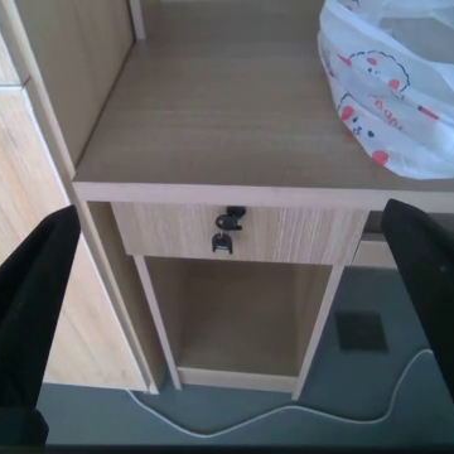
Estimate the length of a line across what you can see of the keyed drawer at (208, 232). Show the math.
True span ≈ 28.8 cm
Edges: (120, 230), (360, 237)
Span in the image = √((360 - 120)² + (237 - 230)²) = 240 px
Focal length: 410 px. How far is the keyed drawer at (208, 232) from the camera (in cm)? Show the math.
Depth = focal length × true span / span in the image = 410 × 28.8 / 240 = 49.2 cm
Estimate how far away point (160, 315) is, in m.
0.716
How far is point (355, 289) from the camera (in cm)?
112.6
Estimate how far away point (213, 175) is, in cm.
44.2
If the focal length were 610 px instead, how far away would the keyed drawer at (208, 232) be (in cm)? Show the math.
Depth = focal length × true span / span in the image = 610 × 28.8 / 240 = 73.2 cm
